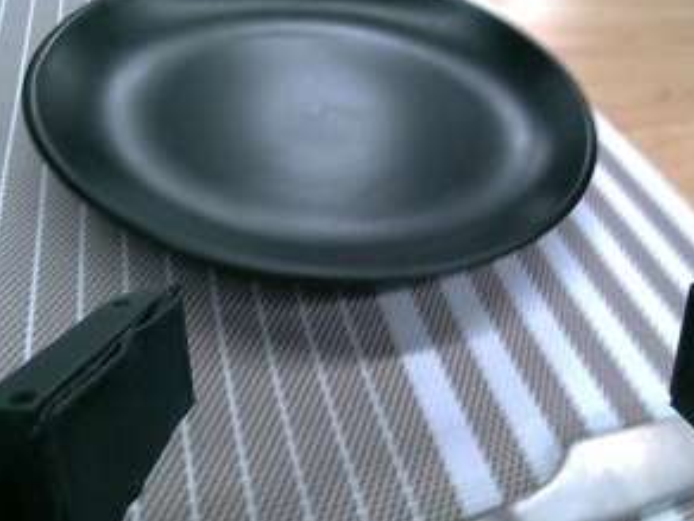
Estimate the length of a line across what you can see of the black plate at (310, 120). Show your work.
Actual size ≈ 19.4 cm
Opposite edges: (32, 134), (595, 134)
Size in pixels = 595 − 32 = 563 px
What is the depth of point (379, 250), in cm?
16.6
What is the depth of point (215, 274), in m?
0.17
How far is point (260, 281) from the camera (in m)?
0.17
